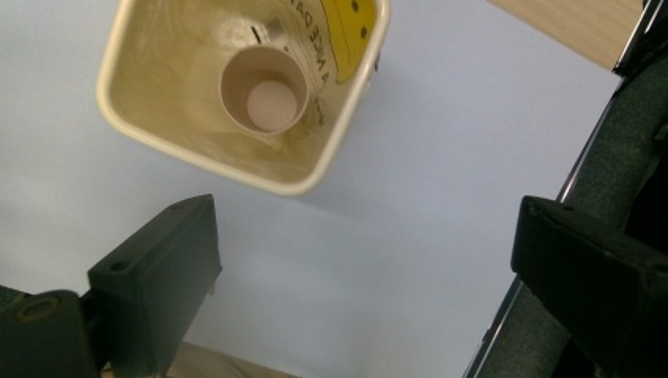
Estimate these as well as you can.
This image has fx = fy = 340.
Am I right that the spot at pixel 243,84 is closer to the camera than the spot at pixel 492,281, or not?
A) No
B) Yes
B
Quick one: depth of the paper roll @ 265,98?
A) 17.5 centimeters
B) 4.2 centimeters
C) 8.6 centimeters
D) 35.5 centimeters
D
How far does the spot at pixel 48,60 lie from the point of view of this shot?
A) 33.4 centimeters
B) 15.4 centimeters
A
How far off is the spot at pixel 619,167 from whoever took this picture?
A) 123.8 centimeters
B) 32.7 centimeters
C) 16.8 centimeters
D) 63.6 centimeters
A
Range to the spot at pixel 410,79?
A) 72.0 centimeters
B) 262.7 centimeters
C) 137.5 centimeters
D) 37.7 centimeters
D
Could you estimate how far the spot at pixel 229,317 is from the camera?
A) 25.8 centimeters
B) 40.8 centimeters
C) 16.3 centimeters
B
